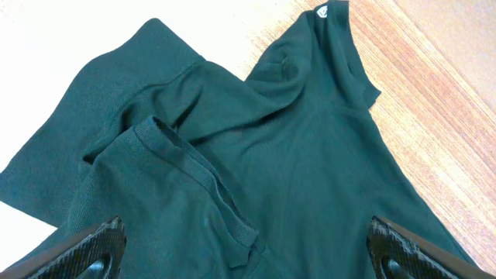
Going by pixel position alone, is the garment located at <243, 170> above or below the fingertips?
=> In the photo, the garment located at <243, 170> is above the fingertips.
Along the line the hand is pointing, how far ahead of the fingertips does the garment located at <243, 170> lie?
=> Roughly 13.8 cm ahead of the tips.
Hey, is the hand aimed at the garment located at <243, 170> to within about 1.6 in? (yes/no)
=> no
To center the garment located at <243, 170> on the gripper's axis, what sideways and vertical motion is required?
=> Move 0.4 cm left and 6.4 cm down.
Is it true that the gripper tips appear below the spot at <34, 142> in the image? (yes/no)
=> Yes.
